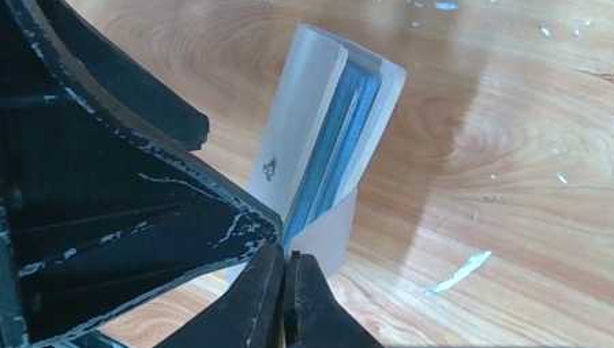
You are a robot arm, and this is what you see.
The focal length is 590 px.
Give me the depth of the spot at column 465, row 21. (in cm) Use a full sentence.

The camera sees the spot at column 465, row 21 at a depth of 22.5 cm.

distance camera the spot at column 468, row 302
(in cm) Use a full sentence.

From the viewpoint of this photo, the spot at column 468, row 302 is 23.7 cm away.

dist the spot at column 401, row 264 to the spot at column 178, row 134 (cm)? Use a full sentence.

The direct distance between the spot at column 401, row 264 and the spot at column 178, row 134 works out to 10.8 cm.

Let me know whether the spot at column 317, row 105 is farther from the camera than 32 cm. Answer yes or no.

No.

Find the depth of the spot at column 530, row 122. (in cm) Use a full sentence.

The estimated depth of the spot at column 530, row 122 from the camera is 21.8 cm.

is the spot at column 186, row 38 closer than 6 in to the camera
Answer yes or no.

No.

